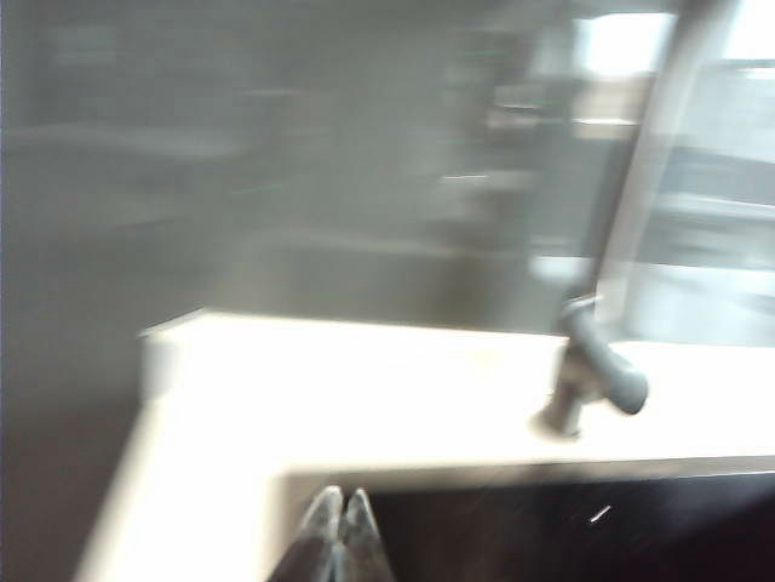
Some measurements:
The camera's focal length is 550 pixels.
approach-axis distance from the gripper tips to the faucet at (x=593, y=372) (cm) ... 26.6
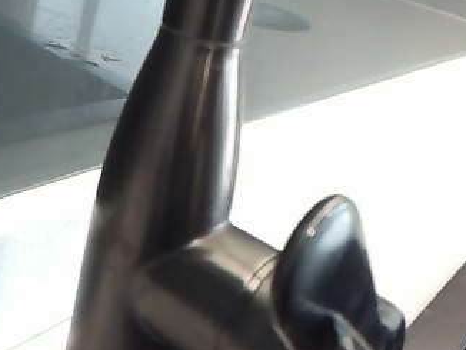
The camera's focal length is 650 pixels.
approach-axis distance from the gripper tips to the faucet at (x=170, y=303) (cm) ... 6.0
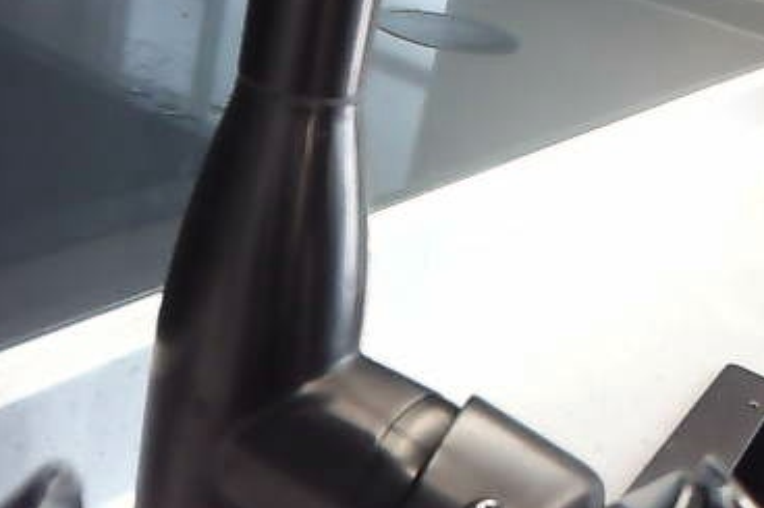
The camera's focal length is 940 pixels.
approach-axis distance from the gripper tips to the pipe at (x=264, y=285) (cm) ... 7.5
